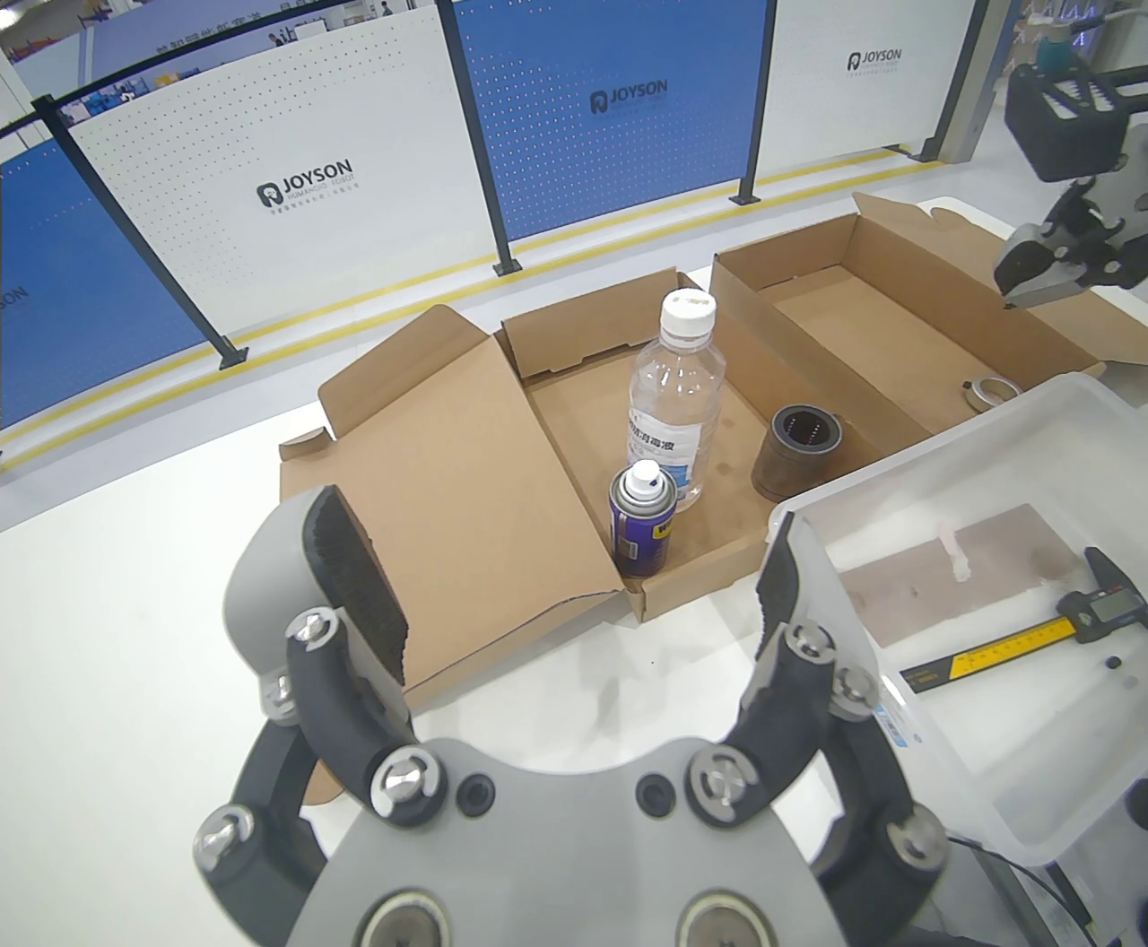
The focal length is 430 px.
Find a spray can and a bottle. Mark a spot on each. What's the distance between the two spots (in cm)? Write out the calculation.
Spray can: at (643, 494), depth ≈ 26.5 cm
Bottle: at (679, 373), depth ≈ 26.3 cm
Gap across the image ≈ 7.8 cm
Depth gap = 26.5 − 26.3 = 0.2 cm
Total distance = √(gap across the image² + depth gap²) = √(7.8² + 0.2²) = 7.8 cm
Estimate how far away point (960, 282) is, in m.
0.428
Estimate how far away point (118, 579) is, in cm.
40.4
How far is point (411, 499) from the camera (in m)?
0.375
